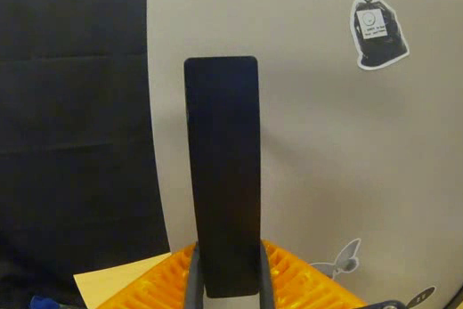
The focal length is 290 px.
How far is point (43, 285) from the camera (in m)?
0.808
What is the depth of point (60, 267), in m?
0.869
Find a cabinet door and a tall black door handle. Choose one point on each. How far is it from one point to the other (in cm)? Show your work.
Cabinet door: pixel (333, 56), depth ≈ 15.8 cm
Tall black door handle: pixel (223, 171), depth ≈ 11.7 cm
Offset in the image plane ≈ 9.0 cm
Depth offset = 15.8 - 11.7 = 4.1 cm
Total distance = √(offset in the image plane² + depth offset²) = √(9.0² + 4.1²) = 9.9 cm
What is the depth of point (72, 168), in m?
0.941
